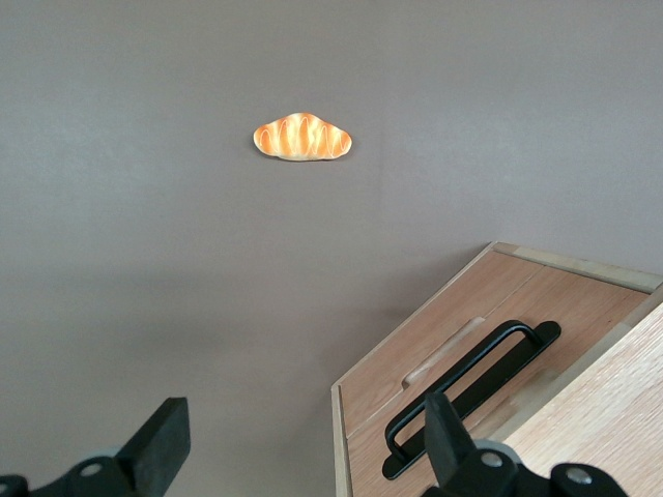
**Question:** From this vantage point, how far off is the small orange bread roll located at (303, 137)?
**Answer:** 0.538 m

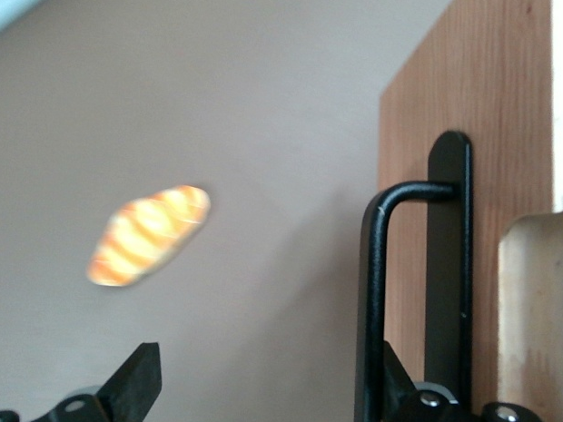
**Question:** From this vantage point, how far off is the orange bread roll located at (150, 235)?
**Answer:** 0.344 m

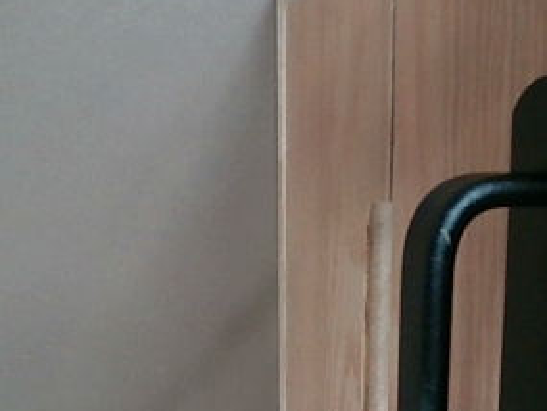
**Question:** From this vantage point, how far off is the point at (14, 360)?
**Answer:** 0.371 m

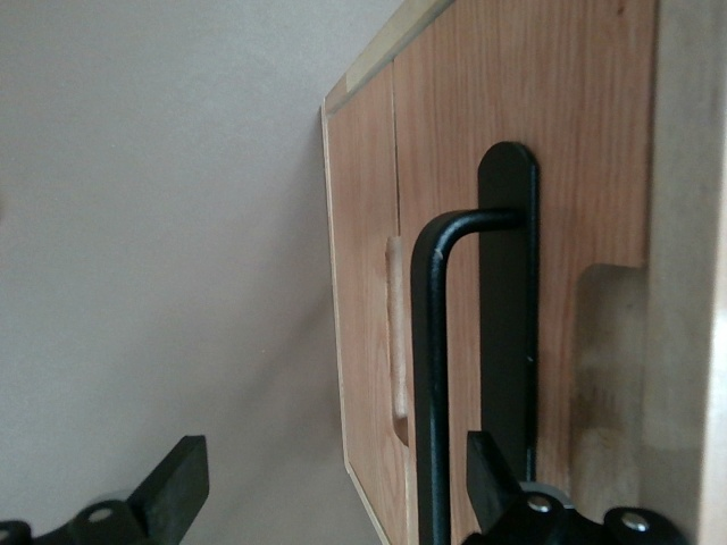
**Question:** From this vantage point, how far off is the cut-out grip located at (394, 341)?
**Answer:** 0.248 m

